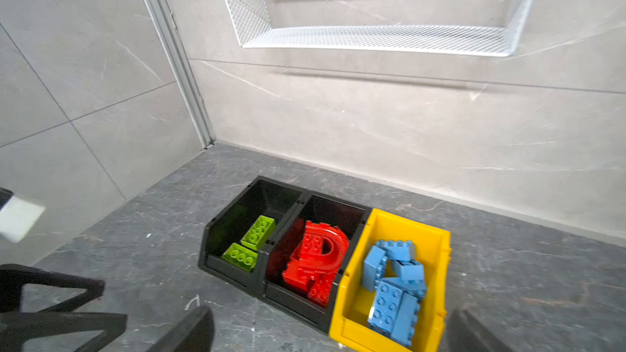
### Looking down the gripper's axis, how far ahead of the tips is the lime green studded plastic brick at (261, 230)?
31.0 cm

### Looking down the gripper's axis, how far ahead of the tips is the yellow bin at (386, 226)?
25.7 cm

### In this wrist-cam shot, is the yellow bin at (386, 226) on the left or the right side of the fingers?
Right

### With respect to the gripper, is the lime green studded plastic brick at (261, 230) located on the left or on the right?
Left

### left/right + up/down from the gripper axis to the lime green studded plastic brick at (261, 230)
Left 12.9 cm / down 20.1 cm

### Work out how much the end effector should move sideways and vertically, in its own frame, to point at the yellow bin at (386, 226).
Right 9.2 cm / down 15.4 cm

